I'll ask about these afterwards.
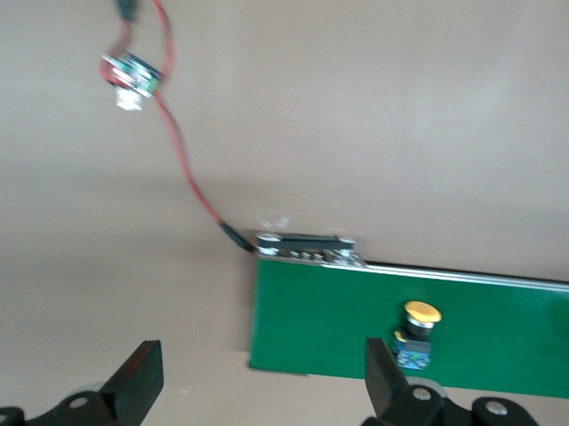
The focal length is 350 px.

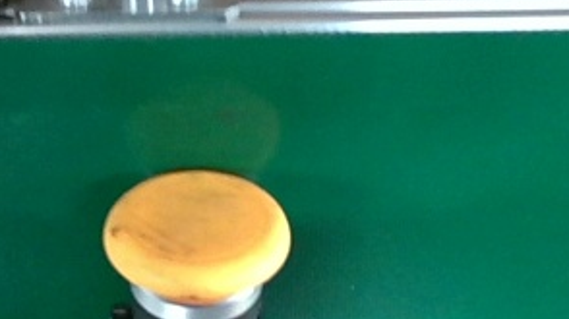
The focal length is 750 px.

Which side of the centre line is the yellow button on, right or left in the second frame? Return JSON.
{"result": "left"}
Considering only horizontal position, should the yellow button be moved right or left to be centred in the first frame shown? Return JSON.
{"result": "left"}
